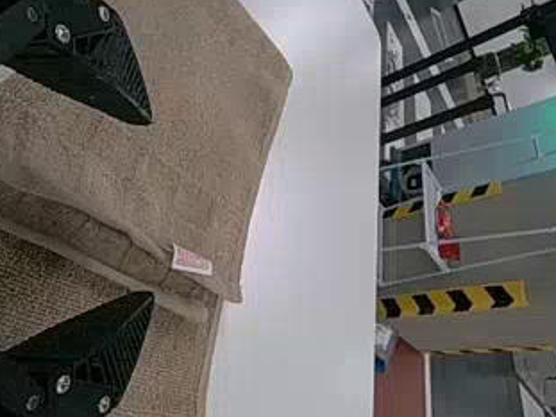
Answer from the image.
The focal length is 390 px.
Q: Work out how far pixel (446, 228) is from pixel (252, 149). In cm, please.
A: 187.5cm
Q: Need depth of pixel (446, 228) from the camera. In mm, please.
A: 1968mm
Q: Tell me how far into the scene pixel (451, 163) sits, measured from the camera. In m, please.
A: 2.360m
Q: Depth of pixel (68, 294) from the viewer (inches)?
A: 7.8in
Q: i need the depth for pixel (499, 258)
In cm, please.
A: 180.4cm
